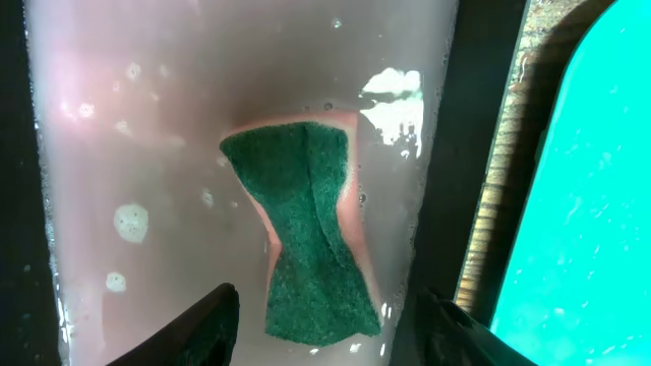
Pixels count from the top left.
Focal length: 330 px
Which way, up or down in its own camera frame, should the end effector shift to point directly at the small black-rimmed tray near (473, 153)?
Up
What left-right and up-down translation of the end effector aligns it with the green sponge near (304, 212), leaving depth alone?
Left: 0.006 m, up: 0.013 m
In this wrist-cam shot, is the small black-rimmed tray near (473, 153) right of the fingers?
Yes
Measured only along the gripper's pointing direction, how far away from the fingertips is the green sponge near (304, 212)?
0.027 m
